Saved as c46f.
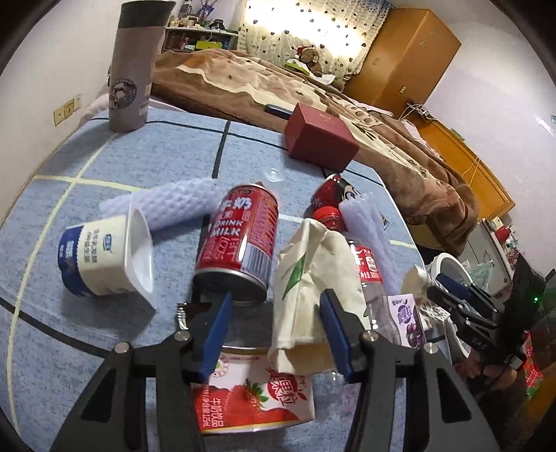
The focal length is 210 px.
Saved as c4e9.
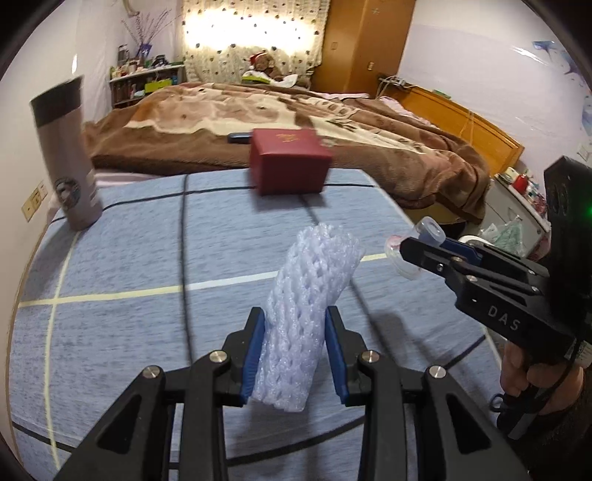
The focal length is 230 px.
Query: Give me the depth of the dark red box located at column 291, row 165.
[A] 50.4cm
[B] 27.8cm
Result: [B] 27.8cm
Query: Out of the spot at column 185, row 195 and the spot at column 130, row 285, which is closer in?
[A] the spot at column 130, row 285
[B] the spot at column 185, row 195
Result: [A] the spot at column 130, row 285
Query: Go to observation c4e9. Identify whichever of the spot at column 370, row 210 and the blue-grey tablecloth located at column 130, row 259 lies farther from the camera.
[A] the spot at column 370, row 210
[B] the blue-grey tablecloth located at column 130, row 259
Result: [A] the spot at column 370, row 210
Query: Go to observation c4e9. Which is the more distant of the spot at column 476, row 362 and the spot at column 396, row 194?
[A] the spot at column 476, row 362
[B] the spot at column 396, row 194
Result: [B] the spot at column 396, row 194
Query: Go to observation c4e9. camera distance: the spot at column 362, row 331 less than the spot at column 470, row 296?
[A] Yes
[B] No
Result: [B] No
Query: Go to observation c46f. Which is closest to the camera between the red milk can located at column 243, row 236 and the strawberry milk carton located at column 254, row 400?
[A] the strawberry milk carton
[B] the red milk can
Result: [A] the strawberry milk carton
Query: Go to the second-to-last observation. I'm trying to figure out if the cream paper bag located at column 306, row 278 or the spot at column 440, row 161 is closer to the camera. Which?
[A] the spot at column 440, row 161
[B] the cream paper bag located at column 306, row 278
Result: [B] the cream paper bag located at column 306, row 278
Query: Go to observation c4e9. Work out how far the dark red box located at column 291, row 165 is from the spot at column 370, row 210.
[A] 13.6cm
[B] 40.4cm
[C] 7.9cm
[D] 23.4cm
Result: [A] 13.6cm
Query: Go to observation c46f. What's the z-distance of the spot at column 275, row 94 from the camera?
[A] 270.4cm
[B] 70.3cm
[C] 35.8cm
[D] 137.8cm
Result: [B] 70.3cm
